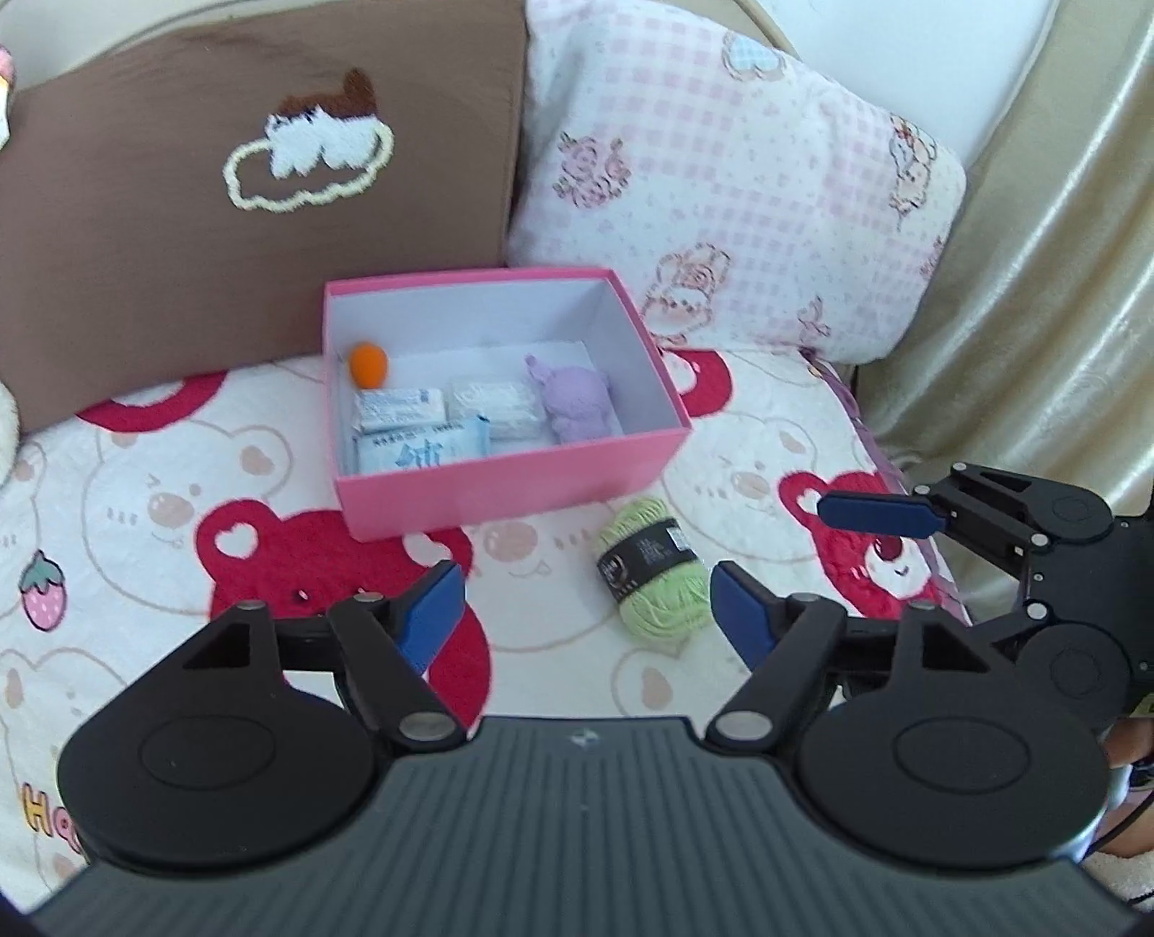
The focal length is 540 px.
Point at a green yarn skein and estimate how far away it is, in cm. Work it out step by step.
Position in the image: (656, 588)
Endpoints: (615, 517), (690, 636)
Apparent size = √((690 − 615)² + (636 − 517)²) = 141 px
Real size ≈ 11.5 cm
Depth = focal length × real size ÷ apparent size = 540 × 11.5 ÷ 141 = 44.0 cm
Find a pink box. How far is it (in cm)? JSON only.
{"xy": [505, 483], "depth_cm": 41.4}
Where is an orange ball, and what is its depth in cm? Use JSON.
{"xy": [368, 362], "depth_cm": 48.7}
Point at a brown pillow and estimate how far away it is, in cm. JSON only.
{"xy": [253, 181], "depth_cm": 35.9}
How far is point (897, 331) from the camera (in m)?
0.747
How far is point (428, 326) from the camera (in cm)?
51.9
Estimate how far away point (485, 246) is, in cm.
49.7
